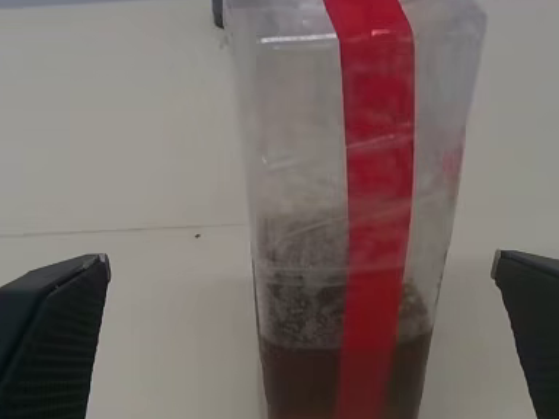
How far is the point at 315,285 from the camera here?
128 mm

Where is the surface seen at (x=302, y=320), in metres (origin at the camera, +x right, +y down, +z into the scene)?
(0.005, 0.026, 0.133)

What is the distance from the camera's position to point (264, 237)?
0.415 feet

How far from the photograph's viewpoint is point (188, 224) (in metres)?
0.26

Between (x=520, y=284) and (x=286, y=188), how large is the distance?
1.84 inches

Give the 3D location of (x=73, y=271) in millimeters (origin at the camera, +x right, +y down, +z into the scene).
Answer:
(-31, 9, 85)

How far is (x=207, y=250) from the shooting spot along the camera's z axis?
0.25 metres

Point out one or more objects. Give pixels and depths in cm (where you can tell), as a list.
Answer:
- table (9,162)
- bottle (351,202): 11.7 cm

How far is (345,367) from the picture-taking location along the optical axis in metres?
0.14

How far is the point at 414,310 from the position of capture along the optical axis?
0.14 m

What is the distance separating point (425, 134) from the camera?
0.362ft

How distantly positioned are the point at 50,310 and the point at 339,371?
85 millimetres

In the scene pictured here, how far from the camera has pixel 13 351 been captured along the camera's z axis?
2.52 inches

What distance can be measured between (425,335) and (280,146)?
0.223ft
